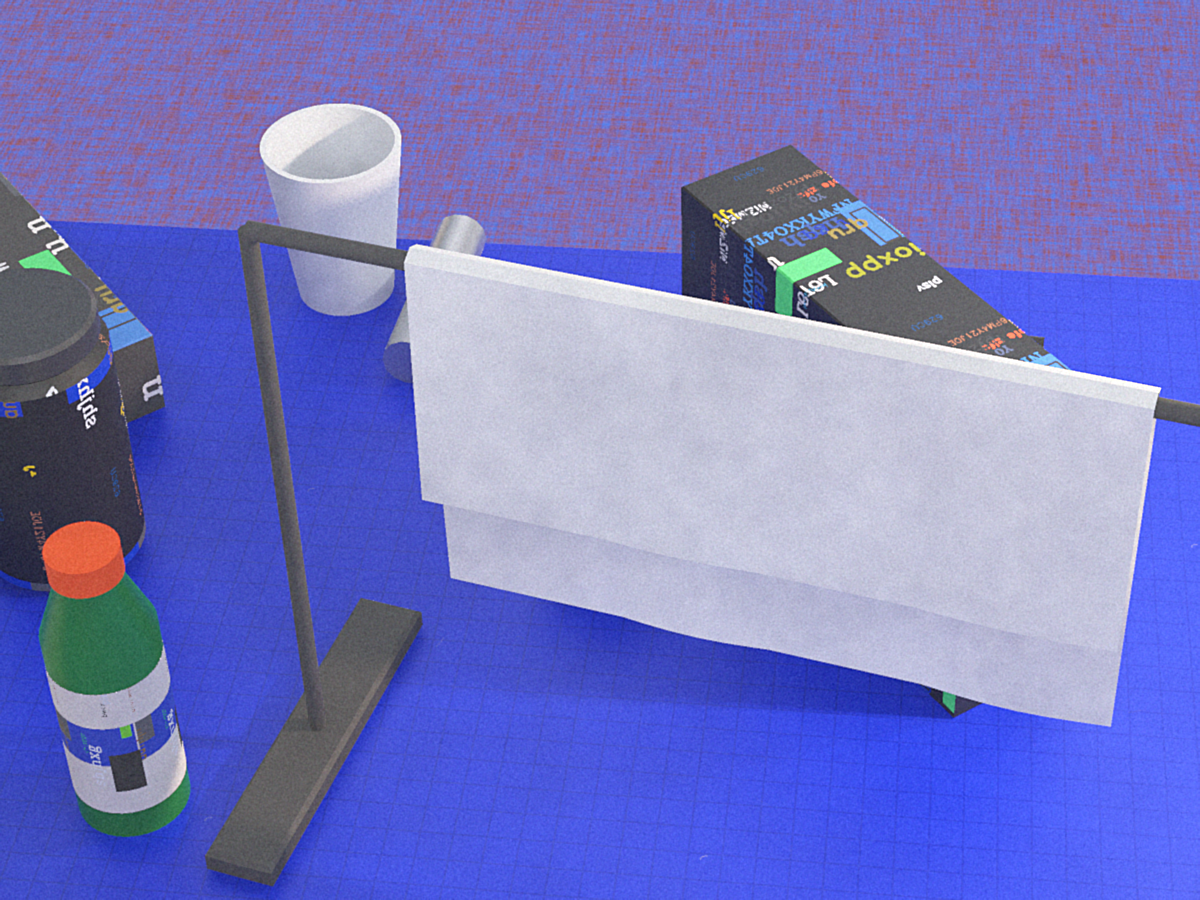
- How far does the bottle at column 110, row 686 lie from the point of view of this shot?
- The bottle at column 110, row 686 has a depth from the camera of 3.3 ft.
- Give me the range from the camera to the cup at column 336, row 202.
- The camera's distance to the cup at column 336, row 202 comes out to 4.2 ft.
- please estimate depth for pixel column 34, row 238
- The z-distance from the camera to pixel column 34, row 238 is 4.3 ft.
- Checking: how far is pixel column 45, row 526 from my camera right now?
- Looking through the camera, pixel column 45, row 526 is about 3.8 ft away.
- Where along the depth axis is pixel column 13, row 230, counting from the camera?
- Pixel column 13, row 230 is at a depth of 4.4 ft.
